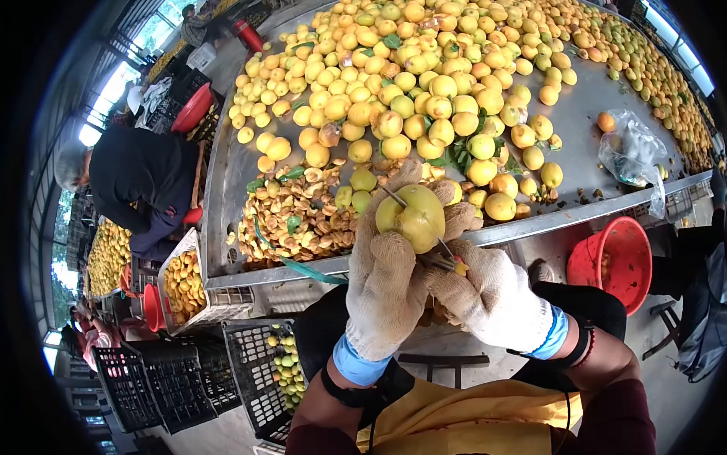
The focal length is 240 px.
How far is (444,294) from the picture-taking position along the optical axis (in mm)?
171

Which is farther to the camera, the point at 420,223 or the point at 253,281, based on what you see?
the point at 253,281

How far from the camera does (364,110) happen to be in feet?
1.328

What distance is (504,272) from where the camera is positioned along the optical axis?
16.5cm

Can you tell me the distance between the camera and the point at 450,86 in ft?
1.179

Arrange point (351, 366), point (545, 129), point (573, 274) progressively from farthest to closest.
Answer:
point (573, 274) > point (545, 129) > point (351, 366)

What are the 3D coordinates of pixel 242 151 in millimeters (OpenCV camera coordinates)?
(-372, -231, 628)

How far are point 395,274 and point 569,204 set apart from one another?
1.348ft

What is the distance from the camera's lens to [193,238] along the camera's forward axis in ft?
2.944

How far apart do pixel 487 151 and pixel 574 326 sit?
0.943 ft

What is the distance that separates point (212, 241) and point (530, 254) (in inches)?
40.48

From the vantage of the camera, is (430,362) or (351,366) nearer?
(351,366)

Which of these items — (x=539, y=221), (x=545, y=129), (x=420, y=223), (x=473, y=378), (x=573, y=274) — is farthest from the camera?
(x=473, y=378)

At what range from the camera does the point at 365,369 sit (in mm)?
205

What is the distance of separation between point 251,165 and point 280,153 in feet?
0.456

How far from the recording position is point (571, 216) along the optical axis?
0.275 metres

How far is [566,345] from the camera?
0.472 feet

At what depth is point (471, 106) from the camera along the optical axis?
1.144 ft

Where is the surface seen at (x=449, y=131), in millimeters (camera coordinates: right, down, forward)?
(136, -158, 344)

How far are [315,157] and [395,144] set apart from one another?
0.168m

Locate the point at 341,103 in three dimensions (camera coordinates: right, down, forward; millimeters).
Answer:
(-51, -258, 442)

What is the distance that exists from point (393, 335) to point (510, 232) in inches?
9.78

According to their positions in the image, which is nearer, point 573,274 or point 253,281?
point 253,281
